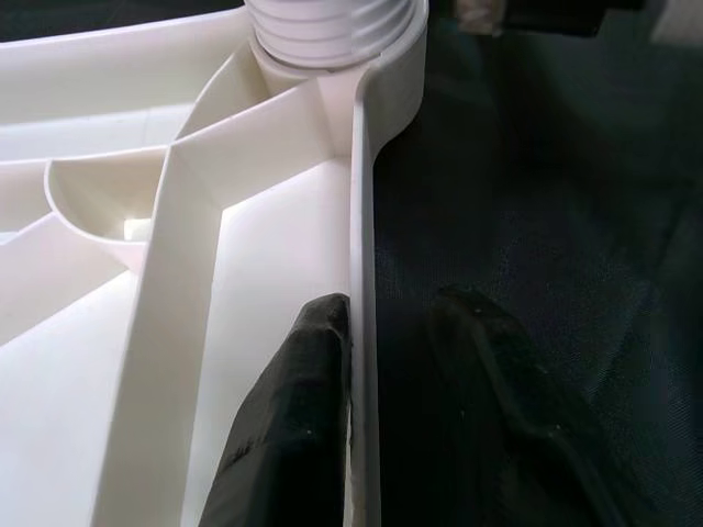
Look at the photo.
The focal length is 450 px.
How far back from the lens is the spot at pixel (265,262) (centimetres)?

Roughly 10.8 centimetres

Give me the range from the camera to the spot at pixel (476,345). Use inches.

Roughly 3.1 inches

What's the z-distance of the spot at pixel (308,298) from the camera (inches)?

Roughly 3.6 inches

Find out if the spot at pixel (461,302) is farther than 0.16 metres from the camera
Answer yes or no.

No

